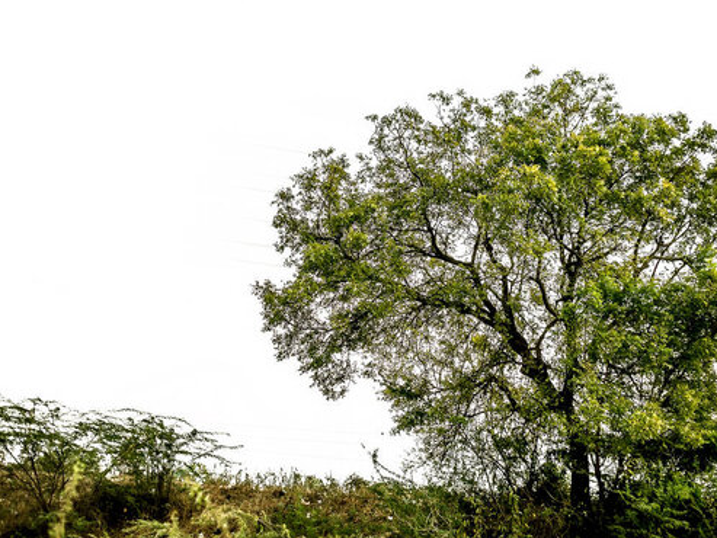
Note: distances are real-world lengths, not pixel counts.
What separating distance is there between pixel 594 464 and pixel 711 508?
6.17ft

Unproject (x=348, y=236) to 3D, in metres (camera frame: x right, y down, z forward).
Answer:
(-0.19, -0.63, 10.06)

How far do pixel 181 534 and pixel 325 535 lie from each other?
4216 mm

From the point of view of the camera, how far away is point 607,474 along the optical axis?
25.5 ft

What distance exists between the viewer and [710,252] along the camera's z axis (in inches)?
335

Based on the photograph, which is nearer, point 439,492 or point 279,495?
point 439,492

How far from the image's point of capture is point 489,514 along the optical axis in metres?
7.50

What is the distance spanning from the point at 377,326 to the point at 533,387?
12.5 feet

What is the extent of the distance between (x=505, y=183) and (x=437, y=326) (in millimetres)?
3985

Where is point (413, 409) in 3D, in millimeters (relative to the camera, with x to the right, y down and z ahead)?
(1098, 2773, 10472)

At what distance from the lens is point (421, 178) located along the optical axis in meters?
11.3

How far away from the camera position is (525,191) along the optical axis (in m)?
9.14

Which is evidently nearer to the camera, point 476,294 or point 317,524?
point 317,524

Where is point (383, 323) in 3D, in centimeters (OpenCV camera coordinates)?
(55, 121, 1177)

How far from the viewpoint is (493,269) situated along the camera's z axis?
10.6 m

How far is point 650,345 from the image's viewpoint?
7.71m

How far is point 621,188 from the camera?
10442 millimetres

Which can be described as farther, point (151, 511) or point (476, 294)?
point (476, 294)

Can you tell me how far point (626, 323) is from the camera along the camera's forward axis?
8.27 m

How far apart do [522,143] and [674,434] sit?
5576 millimetres

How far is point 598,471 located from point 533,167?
16.0 ft
